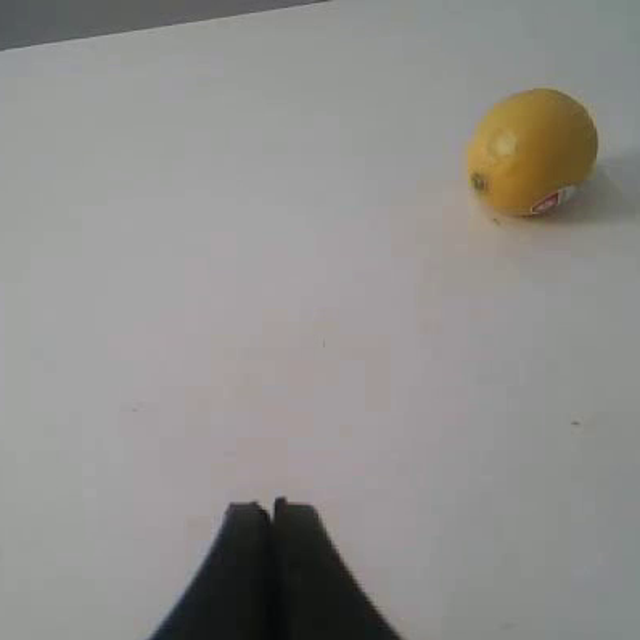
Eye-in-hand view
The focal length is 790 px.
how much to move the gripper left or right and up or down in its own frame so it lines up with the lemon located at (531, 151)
It's 12.1 centimeters right and 2.9 centimeters up in the gripper's frame.
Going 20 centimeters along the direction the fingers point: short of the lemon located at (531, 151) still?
Yes.
